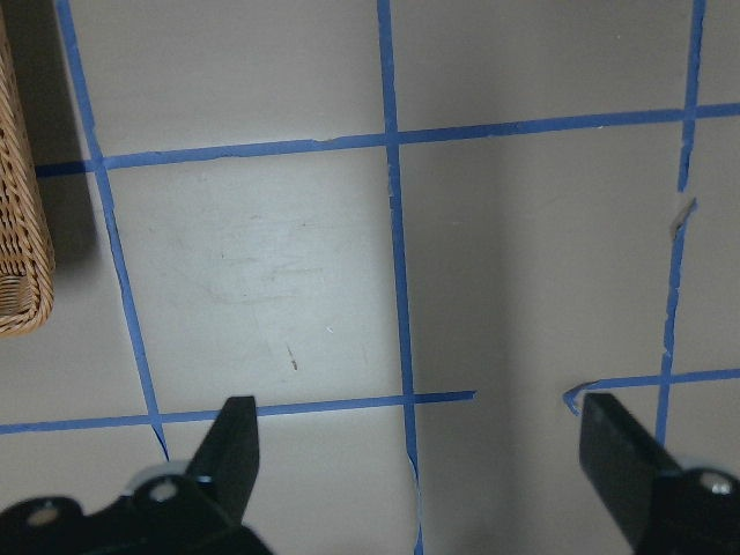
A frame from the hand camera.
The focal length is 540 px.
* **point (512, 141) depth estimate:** 43 cm
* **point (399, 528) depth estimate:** 54 cm
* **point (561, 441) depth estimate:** 51 cm
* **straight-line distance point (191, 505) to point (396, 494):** 47 cm
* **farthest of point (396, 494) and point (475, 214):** point (396, 494)
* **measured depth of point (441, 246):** 46 cm
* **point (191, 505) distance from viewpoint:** 9 cm
